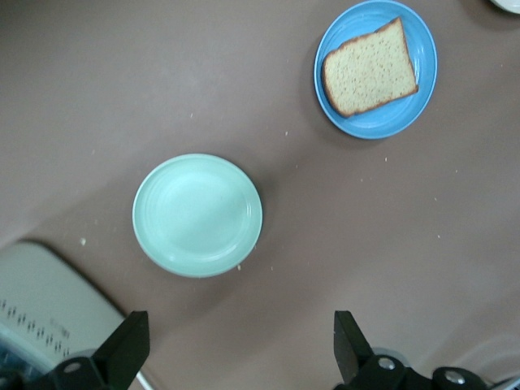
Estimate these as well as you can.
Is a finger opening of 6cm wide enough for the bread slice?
no
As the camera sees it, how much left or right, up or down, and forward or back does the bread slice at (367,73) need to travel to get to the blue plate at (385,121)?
right 4.1cm, down 6.4cm and forward 3.5cm
